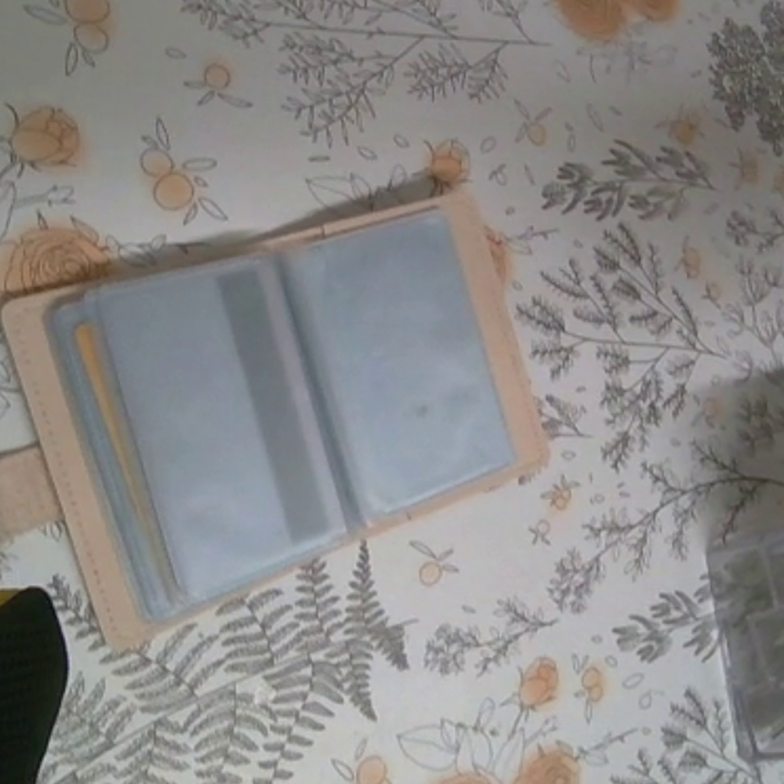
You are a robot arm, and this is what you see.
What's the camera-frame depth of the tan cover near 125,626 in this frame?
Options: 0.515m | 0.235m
0.235m
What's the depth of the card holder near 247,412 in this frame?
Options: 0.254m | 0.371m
0.254m
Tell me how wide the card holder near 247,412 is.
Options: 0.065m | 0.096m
0.096m
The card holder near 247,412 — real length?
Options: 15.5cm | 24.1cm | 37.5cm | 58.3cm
15.5cm
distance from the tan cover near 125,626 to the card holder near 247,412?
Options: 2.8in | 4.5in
2.8in
